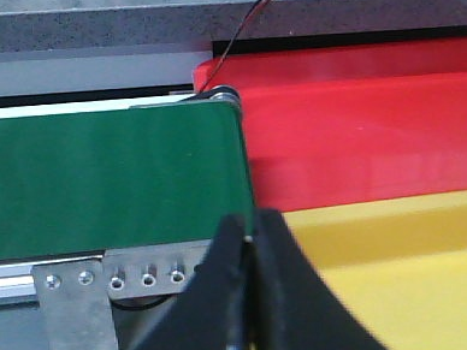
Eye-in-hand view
**How deep is the red tray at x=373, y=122 relative to the fingertips, in the gripper's pointing direction (inches)?**
It's 15.4 inches.

**Relative to the gripper, how far over to the left or right is the red tray (inches)?**
Probably 4.3 inches right.

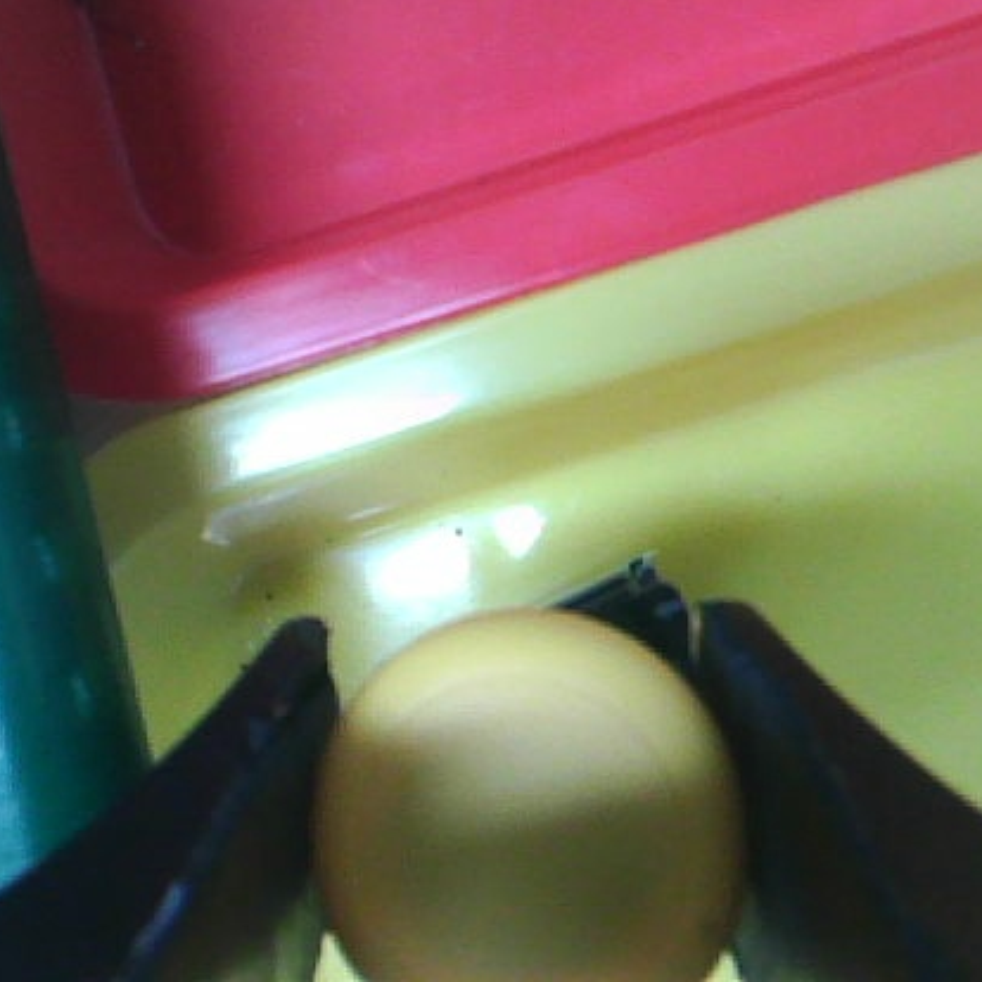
**How deep is the red tray at x=333, y=98 relative to the fingertips, in the gripper's pointing direction (inches)?**
It's 4.0 inches.

**Relative to the gripper, how far over to the left or right is the red tray at x=333, y=98 (inches)?**
Probably 1.3 inches left.

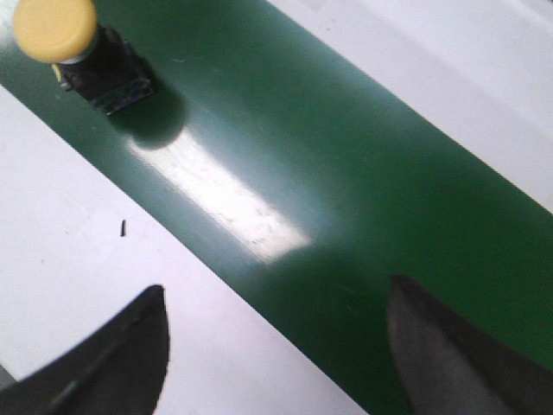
**How deep is the yellow cap relative to the fingertips, in the gripper's pointing direction (inches)?**
It's 2.8 inches.

**Relative to the gripper, how far over to the left or right is the yellow cap (inches)?**
Probably 3.3 inches left.

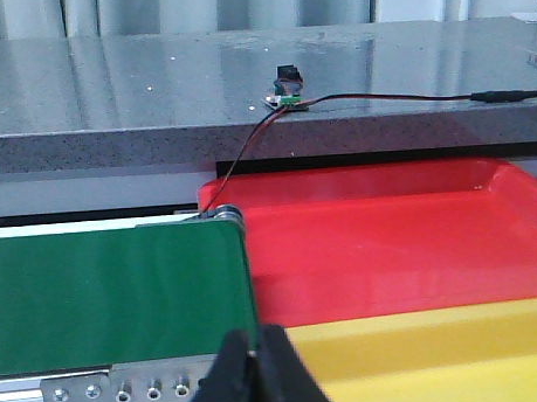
**How deep is the yellow tray at x=493, y=401 relative to the fingertips, in the gripper's pointing direction (inches)?**
It's 7.5 inches.

**Relative to the gripper, how far over to the left or right is the yellow tray at x=493, y=401 (inches)?**
Probably 5.6 inches right.

